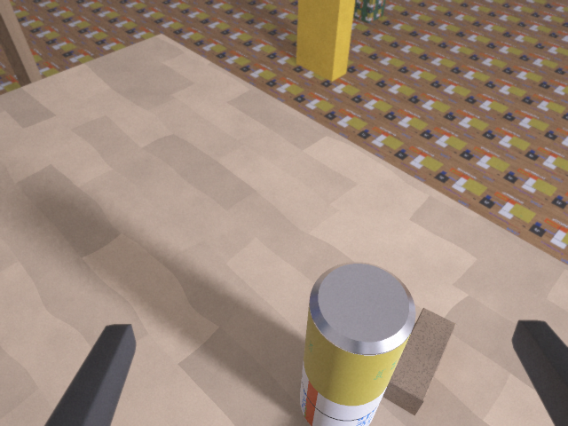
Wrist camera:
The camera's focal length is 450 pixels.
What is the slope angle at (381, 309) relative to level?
0 degrees.

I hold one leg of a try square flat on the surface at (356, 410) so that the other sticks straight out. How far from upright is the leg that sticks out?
90 degrees.

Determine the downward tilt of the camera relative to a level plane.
47 degrees.

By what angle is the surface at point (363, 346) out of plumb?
46 degrees.

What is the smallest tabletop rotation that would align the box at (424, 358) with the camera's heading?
32 degrees.

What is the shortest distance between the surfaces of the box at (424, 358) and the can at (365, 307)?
0.6 cm.

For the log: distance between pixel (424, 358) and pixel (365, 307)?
12.4 cm.

